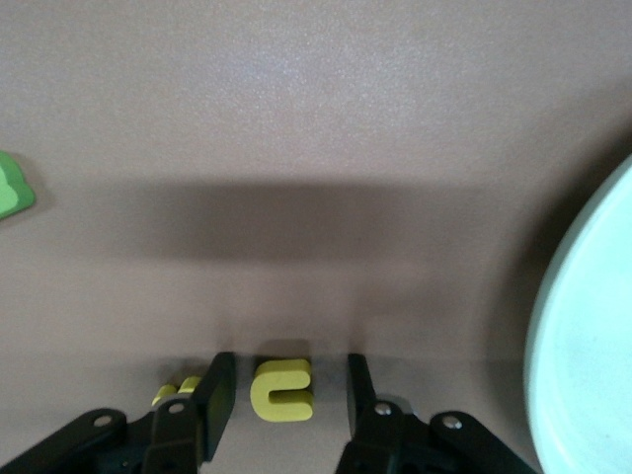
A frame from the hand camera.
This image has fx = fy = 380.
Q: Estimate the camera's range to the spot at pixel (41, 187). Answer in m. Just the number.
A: 0.139
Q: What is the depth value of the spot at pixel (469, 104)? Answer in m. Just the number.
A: 0.132
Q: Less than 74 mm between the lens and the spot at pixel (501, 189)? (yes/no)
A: No
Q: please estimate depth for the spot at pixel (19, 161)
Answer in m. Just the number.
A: 0.136
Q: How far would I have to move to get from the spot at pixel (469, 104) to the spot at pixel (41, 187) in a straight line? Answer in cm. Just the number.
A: 15.6
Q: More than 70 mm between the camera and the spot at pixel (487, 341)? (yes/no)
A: Yes
